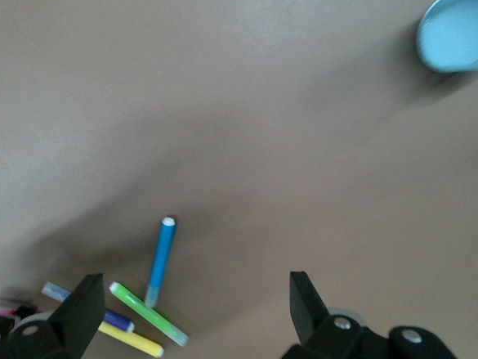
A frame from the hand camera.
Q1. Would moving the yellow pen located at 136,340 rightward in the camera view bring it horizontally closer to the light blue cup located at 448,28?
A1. yes

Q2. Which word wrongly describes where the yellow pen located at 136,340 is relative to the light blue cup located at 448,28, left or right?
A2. right

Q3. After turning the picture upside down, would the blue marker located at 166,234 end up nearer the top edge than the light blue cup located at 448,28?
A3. yes

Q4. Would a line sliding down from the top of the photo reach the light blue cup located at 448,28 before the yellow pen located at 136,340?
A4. yes

